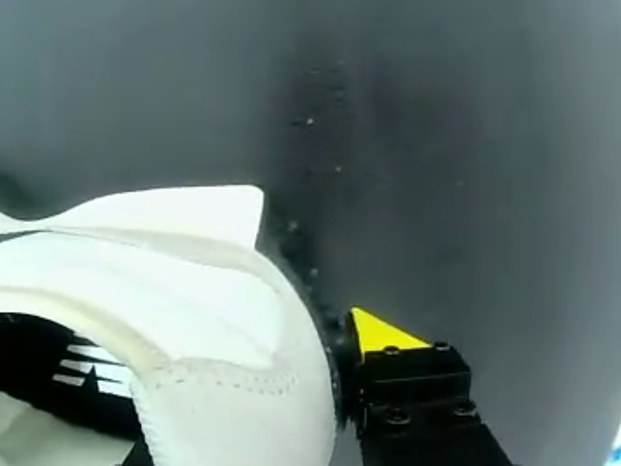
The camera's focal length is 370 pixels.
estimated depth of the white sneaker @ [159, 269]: 7 centimetres
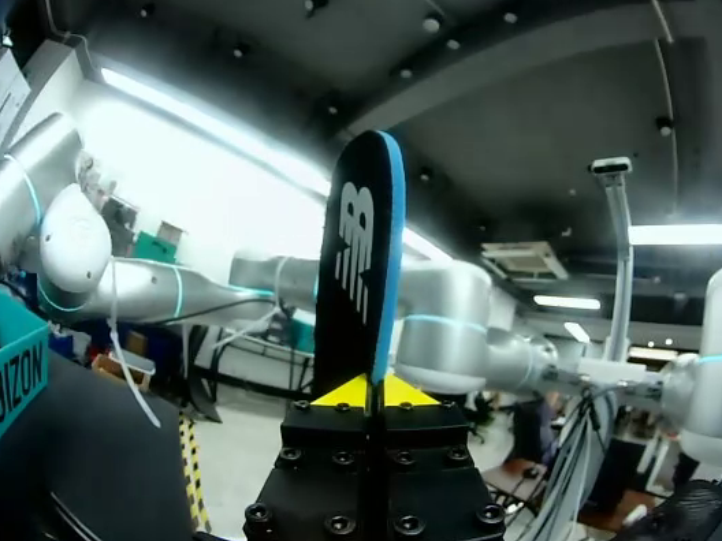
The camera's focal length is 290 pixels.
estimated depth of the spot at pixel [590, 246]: 312 centimetres
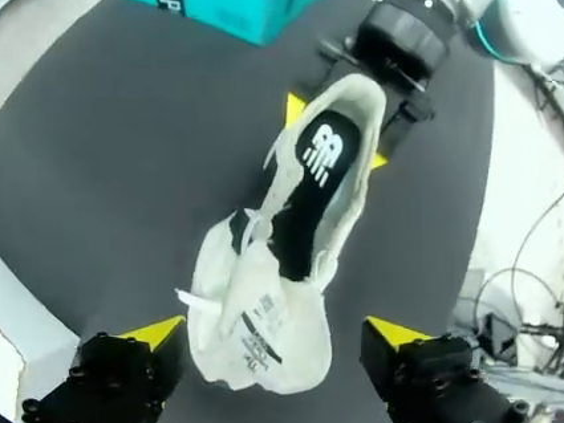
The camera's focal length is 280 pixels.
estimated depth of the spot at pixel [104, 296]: 23 centimetres
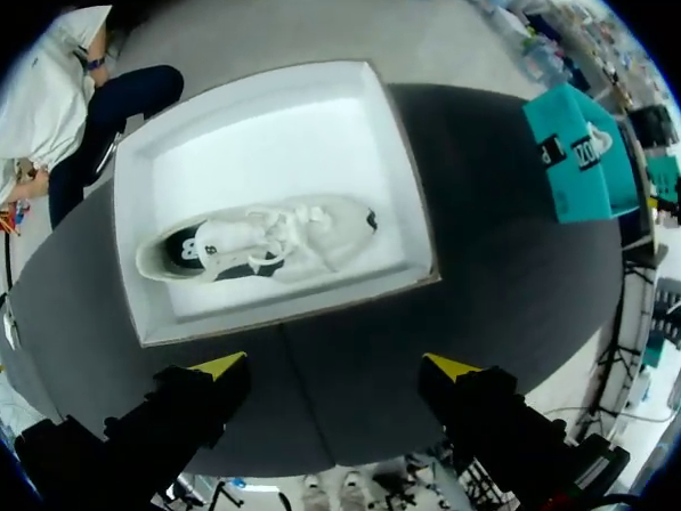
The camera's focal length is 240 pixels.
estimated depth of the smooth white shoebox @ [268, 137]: 32 centimetres
